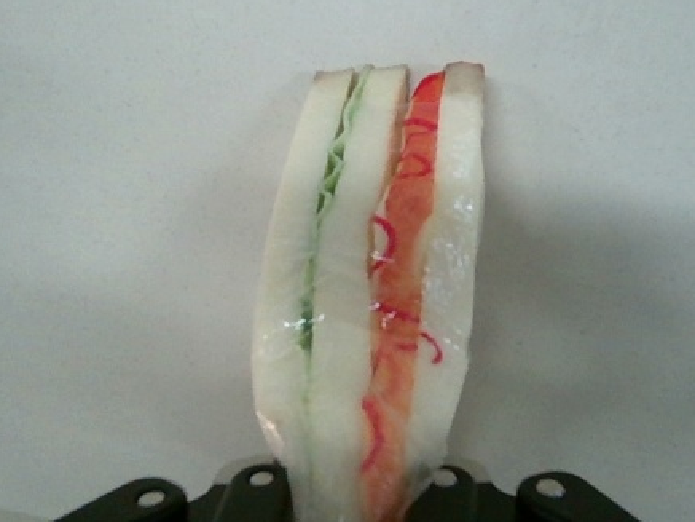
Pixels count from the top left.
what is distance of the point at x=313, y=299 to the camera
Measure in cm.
12.6 cm

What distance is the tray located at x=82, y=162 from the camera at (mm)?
205 mm

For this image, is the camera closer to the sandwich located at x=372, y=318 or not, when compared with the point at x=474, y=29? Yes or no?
Yes

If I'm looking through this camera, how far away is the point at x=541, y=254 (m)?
0.189 m

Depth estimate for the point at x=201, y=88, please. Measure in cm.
19.2 cm

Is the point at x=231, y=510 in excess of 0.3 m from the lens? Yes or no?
No

